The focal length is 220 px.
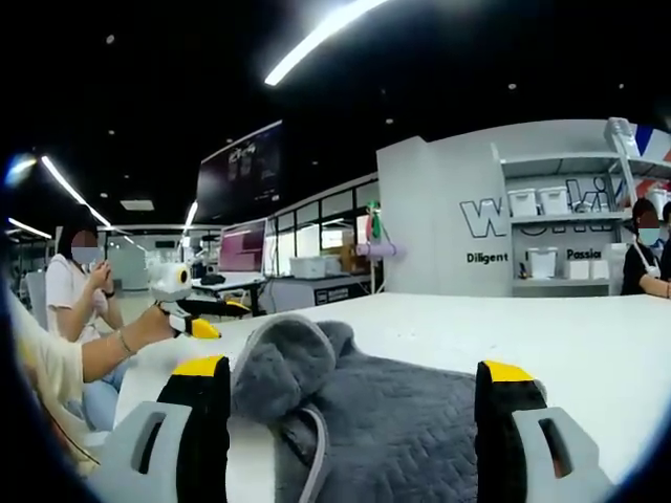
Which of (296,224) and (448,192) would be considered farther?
(296,224)

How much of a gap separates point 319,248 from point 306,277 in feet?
8.276

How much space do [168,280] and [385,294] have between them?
1.034 m

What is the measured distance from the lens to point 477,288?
229.2 cm

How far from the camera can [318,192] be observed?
15.828 ft

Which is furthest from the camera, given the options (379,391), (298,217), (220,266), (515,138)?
(298,217)

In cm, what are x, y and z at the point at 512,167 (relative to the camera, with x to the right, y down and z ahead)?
(157.0, -91.4, 156.0)

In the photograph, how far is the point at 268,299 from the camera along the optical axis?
2890mm

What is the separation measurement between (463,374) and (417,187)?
9.007 feet

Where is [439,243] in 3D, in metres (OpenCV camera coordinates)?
(1.125, -0.229, 2.580)

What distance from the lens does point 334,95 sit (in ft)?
6.722

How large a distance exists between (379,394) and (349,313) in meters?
0.524

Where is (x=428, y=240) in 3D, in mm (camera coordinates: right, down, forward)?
(981, -267, 2611)

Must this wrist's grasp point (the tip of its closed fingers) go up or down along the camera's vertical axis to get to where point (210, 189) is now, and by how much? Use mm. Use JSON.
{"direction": "up", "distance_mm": 406}

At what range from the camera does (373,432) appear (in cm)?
17.7

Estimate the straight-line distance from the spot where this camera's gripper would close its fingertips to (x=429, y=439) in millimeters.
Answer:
136

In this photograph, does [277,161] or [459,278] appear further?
[459,278]

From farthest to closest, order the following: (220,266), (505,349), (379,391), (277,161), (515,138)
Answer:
1. (515,138)
2. (220,266)
3. (277,161)
4. (505,349)
5. (379,391)

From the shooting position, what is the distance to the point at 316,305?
2346mm

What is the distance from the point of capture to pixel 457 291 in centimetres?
245.5

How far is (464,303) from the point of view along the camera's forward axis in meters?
0.801

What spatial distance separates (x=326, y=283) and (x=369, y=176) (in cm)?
240.9

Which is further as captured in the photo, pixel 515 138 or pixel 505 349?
pixel 515 138

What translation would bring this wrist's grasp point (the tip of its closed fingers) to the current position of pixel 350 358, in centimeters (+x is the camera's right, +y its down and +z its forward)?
(-0.8, 10.8, 22.3)

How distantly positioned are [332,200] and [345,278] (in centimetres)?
248.2

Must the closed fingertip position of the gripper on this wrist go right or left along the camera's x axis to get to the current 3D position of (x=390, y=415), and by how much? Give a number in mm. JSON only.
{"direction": "right", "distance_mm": 36}

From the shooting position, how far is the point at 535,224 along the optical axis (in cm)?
176.0
